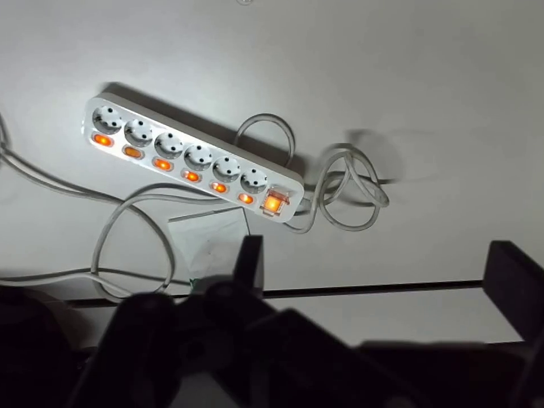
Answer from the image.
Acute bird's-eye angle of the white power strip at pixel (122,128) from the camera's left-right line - 23 deg
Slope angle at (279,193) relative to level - 14 deg
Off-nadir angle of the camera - 29 deg
